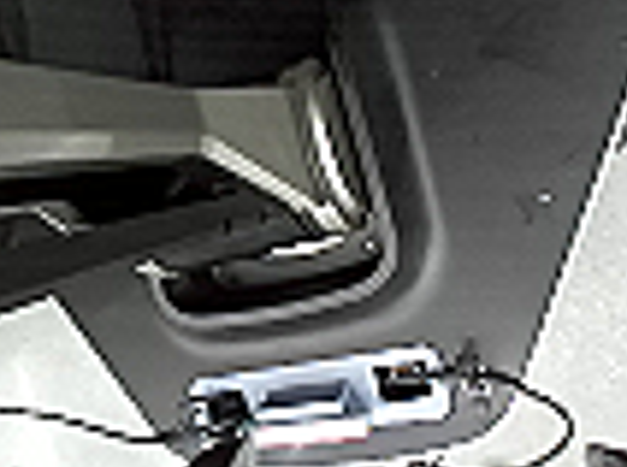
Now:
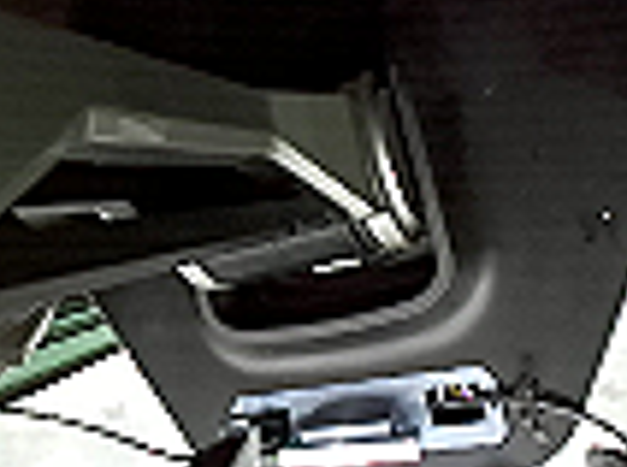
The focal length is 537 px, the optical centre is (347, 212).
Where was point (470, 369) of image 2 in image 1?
[417, 348]
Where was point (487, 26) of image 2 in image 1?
[429, 8]
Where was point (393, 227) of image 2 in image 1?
[335, 214]
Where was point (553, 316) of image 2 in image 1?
[495, 295]
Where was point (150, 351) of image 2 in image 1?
[109, 339]
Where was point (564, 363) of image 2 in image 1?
[503, 341]
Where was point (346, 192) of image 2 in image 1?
[285, 185]
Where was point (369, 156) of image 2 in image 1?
[310, 145]
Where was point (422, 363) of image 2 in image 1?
[374, 344]
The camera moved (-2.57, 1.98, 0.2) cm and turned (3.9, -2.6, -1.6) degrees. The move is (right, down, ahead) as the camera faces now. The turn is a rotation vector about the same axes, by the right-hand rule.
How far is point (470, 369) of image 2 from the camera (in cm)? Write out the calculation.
In image 1: (417, 348)
Lens distortion: small
With the camera's turn undone = (417, 348) rotated by (-3.9, 2.6, 1.6) degrees = (439, 391)
Disparity in x = 439 - 470 = -31 px
Pixels from centre = 439 - 347 = 92 px
Depth = (focal length * move right - pixels from centre * move ahead) / disparity = (537 * (-2.57) - 92 * 0.2) / (-31) = (-1380.09 - 18.4) / (-31) = -1398.49 / (-31) = 45.1 cm
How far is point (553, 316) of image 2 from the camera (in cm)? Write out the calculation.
In image 1: (495, 295)
Lens distortion: small
With the camera's turn undone = (495, 295) rotated by (-3.9, 2.6, 1.6) degrees = (521, 339)
Disparity in x = 521 - 553 = -32 px
Pixels from centre = 521 - 347 = 174 px
Depth = (focal length * move right - pixels from centre * move ahead) / disparity = (537 * (-2.57) - 174 * 0.2) / (-32) = (-1380.09 - 34.8) / (-32) = -1414.89 / (-32) = 44.2 cm
